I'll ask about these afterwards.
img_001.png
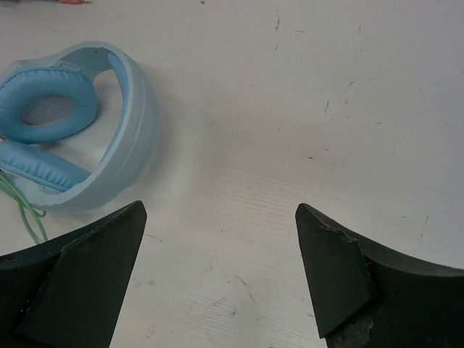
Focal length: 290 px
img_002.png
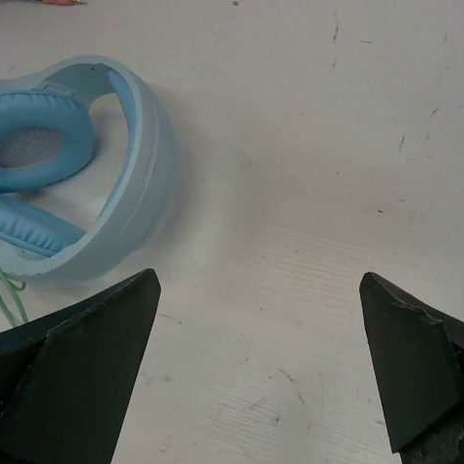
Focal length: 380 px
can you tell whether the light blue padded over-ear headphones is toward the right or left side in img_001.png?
Left
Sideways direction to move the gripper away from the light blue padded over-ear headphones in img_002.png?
Right
